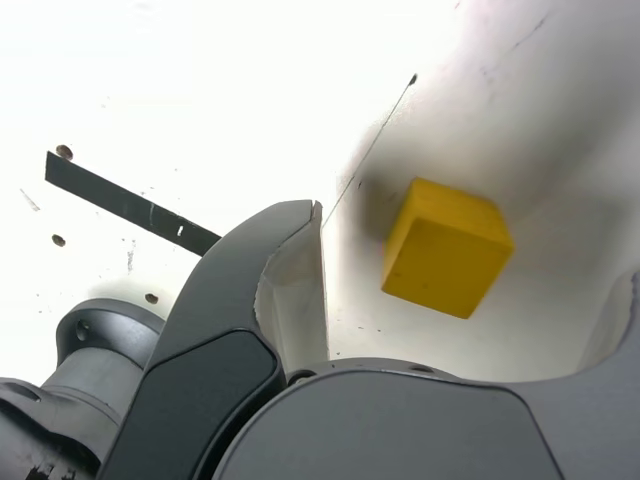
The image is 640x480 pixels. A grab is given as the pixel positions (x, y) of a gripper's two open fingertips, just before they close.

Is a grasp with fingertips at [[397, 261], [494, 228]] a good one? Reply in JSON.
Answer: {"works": false, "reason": "too_narrow"}

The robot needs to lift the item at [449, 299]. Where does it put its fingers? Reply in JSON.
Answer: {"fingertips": [[368, 267], [530, 220]]}

